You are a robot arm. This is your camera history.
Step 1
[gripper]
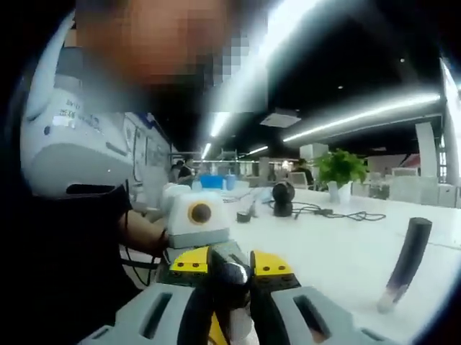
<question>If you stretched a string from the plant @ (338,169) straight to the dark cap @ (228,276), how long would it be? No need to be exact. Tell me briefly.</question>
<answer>Best guess: 3 ft.</answer>
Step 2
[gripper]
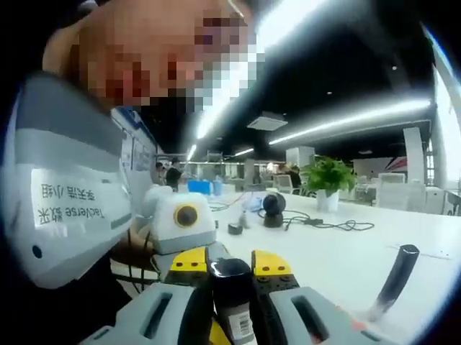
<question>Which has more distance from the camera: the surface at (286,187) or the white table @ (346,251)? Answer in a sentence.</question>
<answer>The surface at (286,187) lies farther out.</answer>
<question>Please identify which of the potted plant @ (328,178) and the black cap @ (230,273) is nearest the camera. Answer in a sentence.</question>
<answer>Pretty sure it's the black cap.</answer>
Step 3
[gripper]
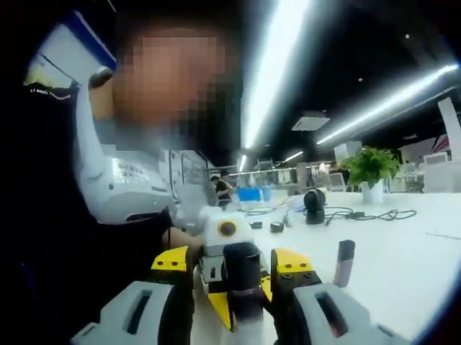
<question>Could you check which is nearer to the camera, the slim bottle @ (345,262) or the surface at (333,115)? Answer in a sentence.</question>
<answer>The slim bottle @ (345,262) is in front.</answer>
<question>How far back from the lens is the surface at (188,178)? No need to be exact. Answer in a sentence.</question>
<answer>Its depth is about 12 ft.</answer>
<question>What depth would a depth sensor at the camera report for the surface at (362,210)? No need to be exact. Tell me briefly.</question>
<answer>Estimated at 2 ft.</answer>
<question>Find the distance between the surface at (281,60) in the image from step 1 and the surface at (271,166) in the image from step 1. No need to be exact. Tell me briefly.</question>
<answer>~12 ft</answer>
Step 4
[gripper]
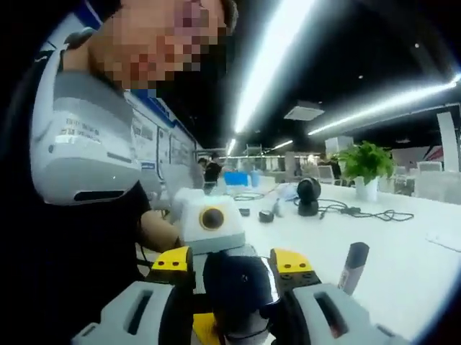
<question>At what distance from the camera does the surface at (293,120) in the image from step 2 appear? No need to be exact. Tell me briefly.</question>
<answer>Around 12 ft.</answer>
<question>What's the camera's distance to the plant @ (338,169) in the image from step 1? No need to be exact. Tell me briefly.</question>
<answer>2 ft or so.</answer>
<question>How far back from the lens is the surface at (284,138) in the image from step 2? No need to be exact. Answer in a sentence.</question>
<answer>It's roughly 15 ft from the lens.</answer>
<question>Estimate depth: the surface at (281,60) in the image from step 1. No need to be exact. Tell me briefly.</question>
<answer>Roughly 6 ft from the viewpoint.</answer>
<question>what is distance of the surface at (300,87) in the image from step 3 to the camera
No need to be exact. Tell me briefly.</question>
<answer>Roughly 8 ft.</answer>
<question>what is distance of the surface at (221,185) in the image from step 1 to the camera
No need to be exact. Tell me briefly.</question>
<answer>Estimated at 5 ft.</answer>
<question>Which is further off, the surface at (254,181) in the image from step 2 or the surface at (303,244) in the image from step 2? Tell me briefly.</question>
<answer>Farther: the surface at (254,181) in the image from step 2</answer>
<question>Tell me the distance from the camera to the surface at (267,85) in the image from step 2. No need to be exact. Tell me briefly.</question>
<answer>Depth: 8 ft.</answer>
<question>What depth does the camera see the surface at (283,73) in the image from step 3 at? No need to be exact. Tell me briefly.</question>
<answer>7 ft.</answer>
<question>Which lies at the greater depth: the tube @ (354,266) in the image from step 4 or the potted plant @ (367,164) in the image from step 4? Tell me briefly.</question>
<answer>Looks like the potted plant.</answer>
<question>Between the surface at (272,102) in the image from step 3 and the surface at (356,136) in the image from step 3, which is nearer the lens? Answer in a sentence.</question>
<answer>The surface at (272,102) in the image from step 3 is nearer.</answer>
